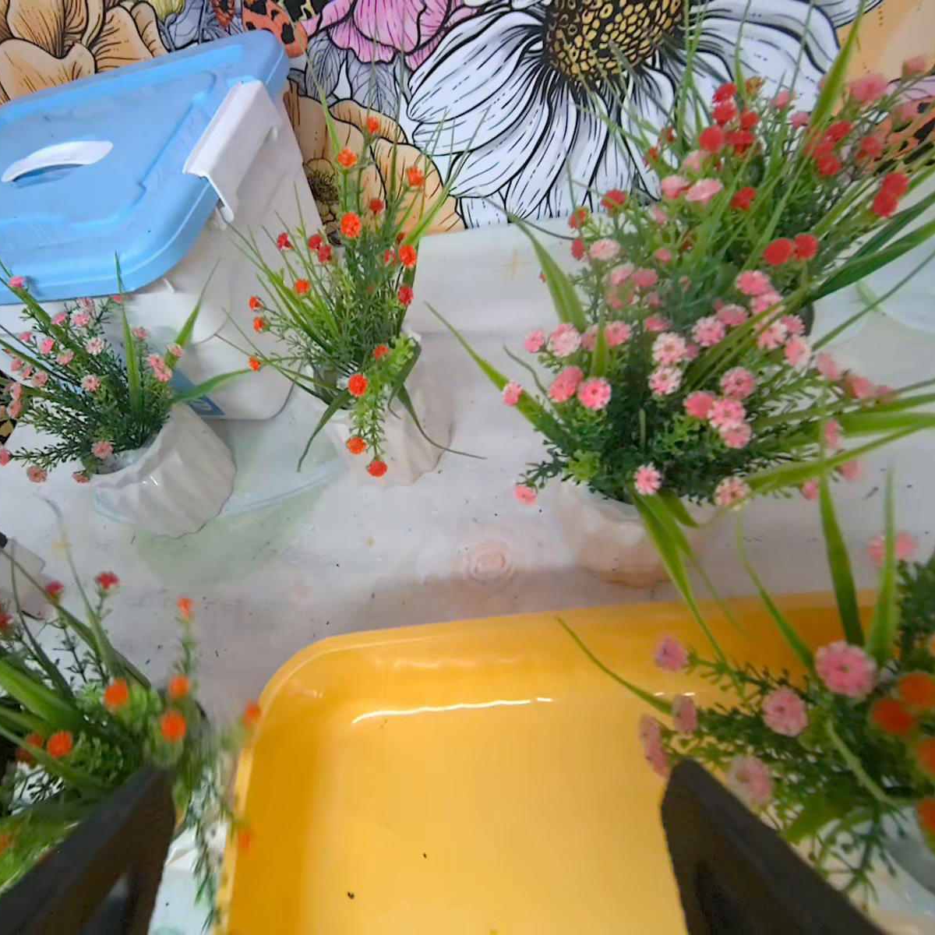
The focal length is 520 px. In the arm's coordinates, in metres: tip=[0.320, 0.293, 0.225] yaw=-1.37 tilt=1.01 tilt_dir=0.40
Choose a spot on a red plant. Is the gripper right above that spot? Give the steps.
Red plant: at (810, 161)
Where the gripper would land: (534, 806)
Offset right in the image ≈ 0.149 m
Offset up in the image ≈ 0.215 m
Image right, in the arm's axes = (cos(yaw), sin(yaw)) = (cos(-1.37), sin(-1.37)) = (0.199, -0.980)
Image up, in the arm's axes = (-sin(yaw), cos(yaw)) = (0.980, 0.199)
Move = offset right × image right + offset up × image up = 0.149 × (0.199, -0.980) + 0.215 × (0.980, 0.199) = (0.240, -0.103) m
New position = tip + move = (0.320, 0.293) + (0.240, -0.103) = (0.560, 0.190) m
Distance to move = √(0.240² + (-0.103)²) = 0.261 m
Lined up (within 0.02 m)? 0.261 ≥ 0.02, so no
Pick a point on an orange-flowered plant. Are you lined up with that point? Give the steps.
Orange-flowered plant: at (357, 308)
Where the gripper would land: (534, 806)
Offset right in the image ≈ -0.058 m
Offset up in the image ≈ 0.214 m
Image right, in the arm's axes = (cos(yaw), sin(yaw)) = (cos(-1.37), sin(-1.37)) = (0.199, -0.980)
Image up, in the arm's axes = (-sin(yaw), cos(yaw)) = (0.980, 0.199)
Move = offset right × image right + offset up × image up = -0.058 × (0.199, -0.980) + 0.214 × (0.980, 0.199) = (0.198, 0.099) m
New position = tip + move = (0.320, 0.293) + (0.198, 0.099) = (0.518, 0.392) m
Distance to move = √(0.198² + 0.099²) = 0.221 m
Lined up (within 0.02 m)? 0.221 ≥ 0.02, so no
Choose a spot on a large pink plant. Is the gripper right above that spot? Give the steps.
Large pink plant: at (673, 380)
Where the gripper would land: (534, 806)
Offset right in the image ≈ 0.075 m
Offset up in the image ≈ 0.119 m
Image right, in the arm's axes = (cos(yaw), sin(yaw)) = (cos(-1.37), sin(-1.37)) = (0.199, -0.980)
Image up, in the arm's axes = (-sin(yaw), cos(yaw)) = (0.980, 0.199)
Move = offset right × image right + offset up × image up = 0.075 × (0.199, -0.980) + 0.119 × (0.980, 0.199) = (0.132, -0.050) m
New position = tip + move = (0.320, 0.293) + (0.132, -0.050) = (0.452, 0.243) m
Distance to move = √(0.132² + (-0.050)²) = 0.141 m
Lined up (within 0.02 m)? 0.141 ≥ 0.02, so no
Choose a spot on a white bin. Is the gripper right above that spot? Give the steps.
White bin: at (65, 186)
Where the gripper would land: (534, 806)
Offset right in the image ≈ -0.267 m
Offset up in the image ≈ 0.344 m
Image right, in the arm's axes = (cos(yaw), sin(yaw)) = (cos(-1.37), sin(-1.37)) = (0.199, -0.980)
Image up, in the arm's axes = (-sin(yaw), cos(yaw)) = (0.980, 0.199)
Move = offset right × image right + offset up × image up = -0.267 × (0.199, -0.980) + 0.344 × (0.980, 0.199) = (0.284, 0.330) m
New position = tip + move = (0.320, 0.293) + (0.284, 0.330) = (0.604, 0.623) m
Distance to move = √(0.284² + 0.330²) = 0.435 m
Lined up (within 0.02 m)? 0.435 ≥ 0.02, so no
